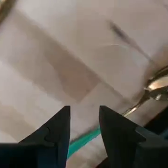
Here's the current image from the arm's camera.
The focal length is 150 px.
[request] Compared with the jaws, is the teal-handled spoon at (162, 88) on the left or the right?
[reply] For the teal-handled spoon at (162, 88), it's right.
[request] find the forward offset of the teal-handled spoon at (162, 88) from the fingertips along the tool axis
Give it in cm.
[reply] I'd say 3.2 centimetres.
